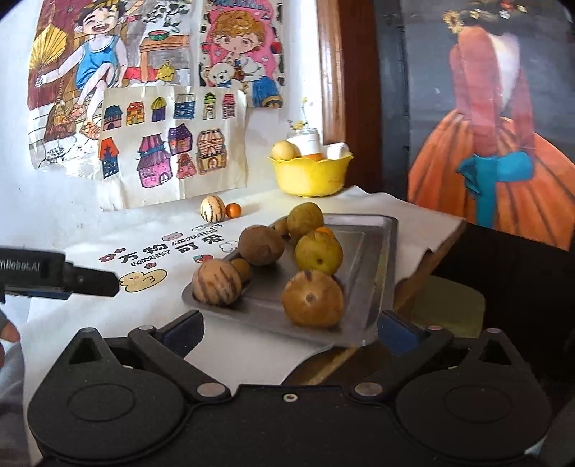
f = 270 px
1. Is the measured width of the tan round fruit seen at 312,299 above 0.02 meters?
Yes.
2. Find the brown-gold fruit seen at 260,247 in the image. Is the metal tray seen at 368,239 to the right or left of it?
right
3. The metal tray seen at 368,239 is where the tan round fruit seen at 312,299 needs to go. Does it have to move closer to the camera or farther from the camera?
farther
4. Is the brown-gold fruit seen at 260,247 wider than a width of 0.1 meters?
No.
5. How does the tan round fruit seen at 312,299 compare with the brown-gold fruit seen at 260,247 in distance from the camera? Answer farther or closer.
closer
